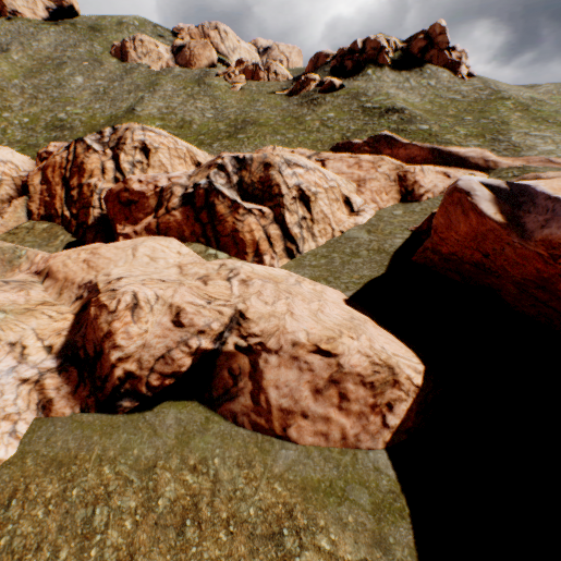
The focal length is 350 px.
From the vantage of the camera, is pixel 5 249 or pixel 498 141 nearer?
pixel 5 249

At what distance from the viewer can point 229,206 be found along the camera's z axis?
23.1 meters

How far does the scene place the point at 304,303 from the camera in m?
16.1

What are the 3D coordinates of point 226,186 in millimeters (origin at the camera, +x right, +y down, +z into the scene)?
(-3813, -6419, 24140)

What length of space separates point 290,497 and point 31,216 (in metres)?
33.3

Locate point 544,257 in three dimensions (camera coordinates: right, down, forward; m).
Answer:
(9.80, -0.82, 13.65)

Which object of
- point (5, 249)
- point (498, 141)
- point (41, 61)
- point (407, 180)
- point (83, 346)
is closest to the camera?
point (83, 346)

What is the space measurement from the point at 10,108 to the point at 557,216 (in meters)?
77.1

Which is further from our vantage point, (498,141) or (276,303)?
(498,141)

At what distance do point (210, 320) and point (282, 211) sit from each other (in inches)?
465

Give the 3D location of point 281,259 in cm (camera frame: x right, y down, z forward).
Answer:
(1, -134, 2329)

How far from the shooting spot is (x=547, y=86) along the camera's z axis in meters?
75.2

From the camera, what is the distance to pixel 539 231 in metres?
14.0

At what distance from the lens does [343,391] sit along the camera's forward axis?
1281 centimetres

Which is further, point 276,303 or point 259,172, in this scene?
point 259,172

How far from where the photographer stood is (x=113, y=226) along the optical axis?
25.9 m

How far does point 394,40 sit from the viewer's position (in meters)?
66.3

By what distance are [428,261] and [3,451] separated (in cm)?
2216

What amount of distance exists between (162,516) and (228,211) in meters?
17.4

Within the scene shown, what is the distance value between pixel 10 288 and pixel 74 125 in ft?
155

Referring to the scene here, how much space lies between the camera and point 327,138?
46793 millimetres

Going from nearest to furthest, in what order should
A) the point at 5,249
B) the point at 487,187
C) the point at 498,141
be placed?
the point at 487,187
the point at 5,249
the point at 498,141

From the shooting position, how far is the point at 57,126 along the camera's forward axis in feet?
180
